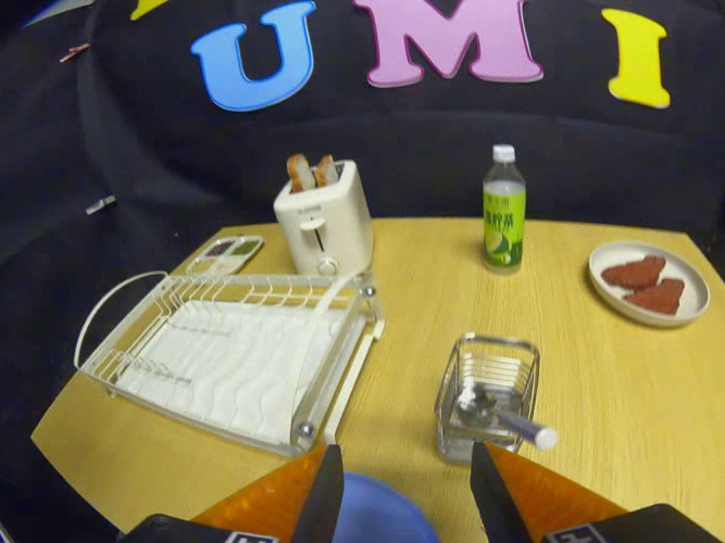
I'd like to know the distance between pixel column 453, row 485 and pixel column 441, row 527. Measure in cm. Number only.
4.5
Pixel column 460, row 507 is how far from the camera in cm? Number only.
22.2
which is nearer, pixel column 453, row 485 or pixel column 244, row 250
pixel column 453, row 485
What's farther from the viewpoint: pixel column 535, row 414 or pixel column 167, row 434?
pixel column 167, row 434
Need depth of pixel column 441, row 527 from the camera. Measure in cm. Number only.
20.9
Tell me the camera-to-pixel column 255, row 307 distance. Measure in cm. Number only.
51.6
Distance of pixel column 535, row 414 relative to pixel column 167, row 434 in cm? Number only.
42.9
